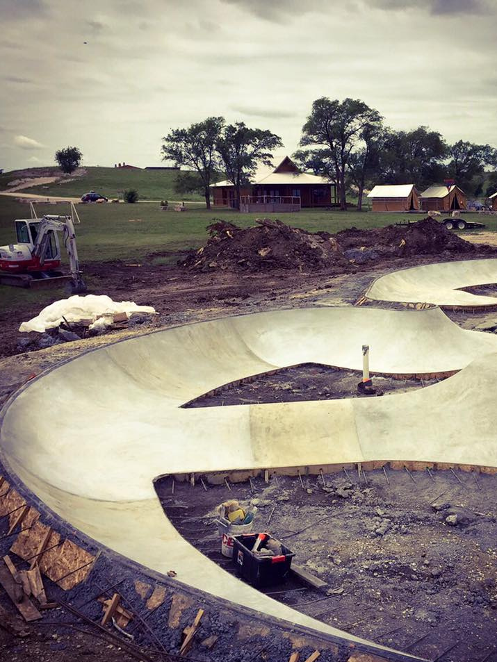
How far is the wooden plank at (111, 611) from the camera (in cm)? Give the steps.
Edges: (116, 593), (101, 624)
True size ~ 33.5 cm
Size in pixels = sqrt((116 - 101)**2 + (624 - 593)**2) = 34 px
Focal length ~ 620 px
Distance = focal length * true size / size in pixels = 620 * 33.5 / 34 = 610.9 cm
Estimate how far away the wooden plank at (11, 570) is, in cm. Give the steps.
Edges: (4, 555), (21, 583)
True size ~ 35.1 cm
Size in pixels = sqrt((21 - 4)**2 + (583 - 555)**2) = 33 px
Distance = focal length * true size / size in pixels = 620 * 35.1 / 33 = 659.5 cm
